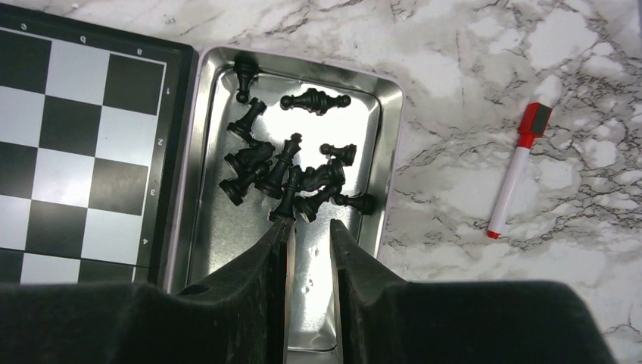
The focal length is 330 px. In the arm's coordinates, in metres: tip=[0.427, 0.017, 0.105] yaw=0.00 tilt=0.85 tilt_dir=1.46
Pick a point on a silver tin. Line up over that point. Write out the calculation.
Silver tin: at (208, 243)
Spot straight below the gripper: (303, 210)
Offset right in the picture ≈ -0.065 m
Offset up in the picture ≈ -0.023 m
Picture right, in the arm's axes = (cos(yaw), sin(yaw)) = (cos(0.00), sin(0.00)) = (1.000, 0.000)
Picture up, in the arm's axes = (-sin(yaw), cos(yaw)) = (0.000, 1.000)
Move = offset right × picture right + offset up × picture up = -0.065 × (1.000, 0.000) + (-0.023) × (0.000, 1.000) = (-0.065, -0.023) m
New position = tip + move = (0.427, 0.017) + (-0.065, -0.023) = (0.362, -0.006) m
Distance to move = √((-0.065)² + (-0.023)²) = 0.069 m
Already lined up (within 0.02 m)? 0.069 ≥ 0.02, so no
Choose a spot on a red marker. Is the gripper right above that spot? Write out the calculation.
Red marker: at (518, 171)
Spot straight below the gripper: (303, 210)
Offset right in the picture ≈ 0.161 m
Offset up in the picture ≈ 0.023 m
Picture right, in the arm's axes = (cos(yaw), sin(yaw)) = (cos(0.00), sin(0.00)) = (1.000, 0.000)
Picture up, in the arm's axes = (-sin(yaw), cos(yaw)) = (0.000, 1.000)
Move = offset right × picture right + offset up × picture up = 0.161 × (1.000, 0.000) + 0.023 × (0.000, 1.000) = (0.161, 0.023) m
New position = tip + move = (0.427, 0.017) + (0.161, 0.023) = (0.588, 0.040) m
Distance to move = √(0.161² + 0.023²) = 0.163 m
Lined up (within 0.02 m)? 0.163 ≥ 0.02, so no
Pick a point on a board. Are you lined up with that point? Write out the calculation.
Board: at (76, 151)
Spot straight below the gripper: (303, 210)
Offset right in the picture ≈ -0.137 m
Offset up in the picture ≈ 0.039 m
Picture right, in the arm's axes = (cos(yaw), sin(yaw)) = (cos(0.00), sin(0.00)) = (1.000, 0.000)
Picture up, in the arm's axes = (-sin(yaw), cos(yaw)) = (0.000, 1.000)
Move = offset right × picture right + offset up × picture up = -0.137 × (1.000, 0.000) + 0.039 × (0.000, 1.000) = (-0.137, 0.039) m
New position = tip + move = (0.427, 0.017) + (-0.137, 0.039) = (0.290, 0.056) m
Distance to move = √((-0.137)² + 0.039²) = 0.142 m
Lined up (within 0.02 m)? 0.142 ≥ 0.02, so no
